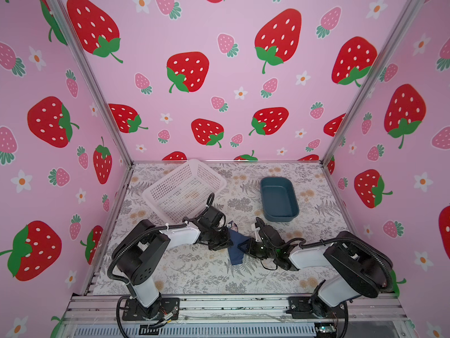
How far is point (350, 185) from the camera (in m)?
1.058
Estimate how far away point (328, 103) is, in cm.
100.6
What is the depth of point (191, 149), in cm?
121.3
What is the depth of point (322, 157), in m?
1.260
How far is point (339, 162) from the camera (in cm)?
118.9
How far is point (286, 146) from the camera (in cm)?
120.8
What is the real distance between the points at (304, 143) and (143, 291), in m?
1.075
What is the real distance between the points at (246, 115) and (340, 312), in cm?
91.5
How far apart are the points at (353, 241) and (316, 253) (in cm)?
9.7
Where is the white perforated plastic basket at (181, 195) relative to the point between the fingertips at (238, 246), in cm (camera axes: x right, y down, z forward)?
-28.2, -21.5, 17.9
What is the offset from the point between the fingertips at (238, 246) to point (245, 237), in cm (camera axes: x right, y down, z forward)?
3.4, -3.4, 2.2
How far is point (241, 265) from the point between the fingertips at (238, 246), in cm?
7.8
